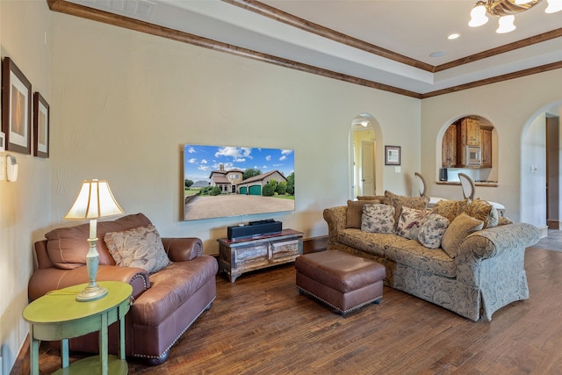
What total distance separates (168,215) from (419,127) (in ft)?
17.3

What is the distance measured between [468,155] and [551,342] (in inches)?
218

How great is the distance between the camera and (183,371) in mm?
1850

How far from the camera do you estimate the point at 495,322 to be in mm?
2412

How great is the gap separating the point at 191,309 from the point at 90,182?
1.22 meters

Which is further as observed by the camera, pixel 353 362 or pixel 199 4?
pixel 199 4

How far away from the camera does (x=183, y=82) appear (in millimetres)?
3455

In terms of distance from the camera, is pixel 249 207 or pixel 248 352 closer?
pixel 248 352

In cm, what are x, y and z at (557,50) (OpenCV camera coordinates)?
(376, -187, 388)

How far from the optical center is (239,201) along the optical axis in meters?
3.77

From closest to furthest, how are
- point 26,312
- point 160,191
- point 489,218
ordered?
point 26,312 → point 489,218 → point 160,191

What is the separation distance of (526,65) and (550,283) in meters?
3.25

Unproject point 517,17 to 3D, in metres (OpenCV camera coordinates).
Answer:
(2.87, -2.07, 3.46)

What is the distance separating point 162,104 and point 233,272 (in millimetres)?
2123

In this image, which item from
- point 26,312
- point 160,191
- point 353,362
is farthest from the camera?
point 160,191

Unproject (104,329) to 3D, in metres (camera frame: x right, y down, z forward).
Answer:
(-0.98, 0.79, 1.58)

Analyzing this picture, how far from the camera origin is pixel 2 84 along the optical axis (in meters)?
1.59

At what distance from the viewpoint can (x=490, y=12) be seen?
8.77 feet

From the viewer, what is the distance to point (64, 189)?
2.84 meters

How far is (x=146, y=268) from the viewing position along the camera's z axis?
232 centimetres

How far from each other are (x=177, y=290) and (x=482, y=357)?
2.19 meters

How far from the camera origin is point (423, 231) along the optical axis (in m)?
3.08

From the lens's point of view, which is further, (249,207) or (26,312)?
(249,207)
